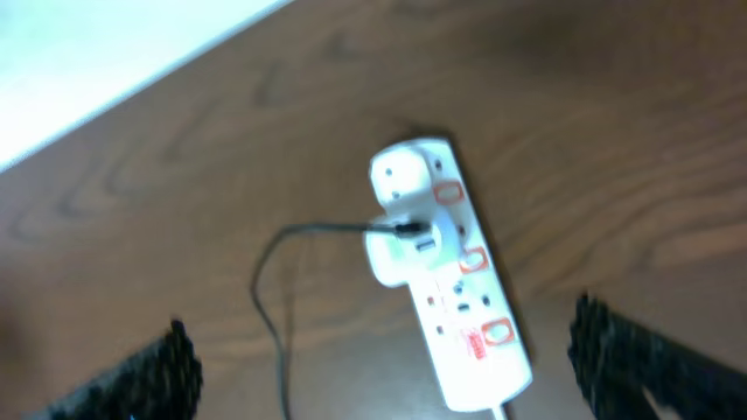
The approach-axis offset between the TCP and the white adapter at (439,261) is six inches.
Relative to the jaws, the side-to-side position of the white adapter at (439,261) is two inches right.
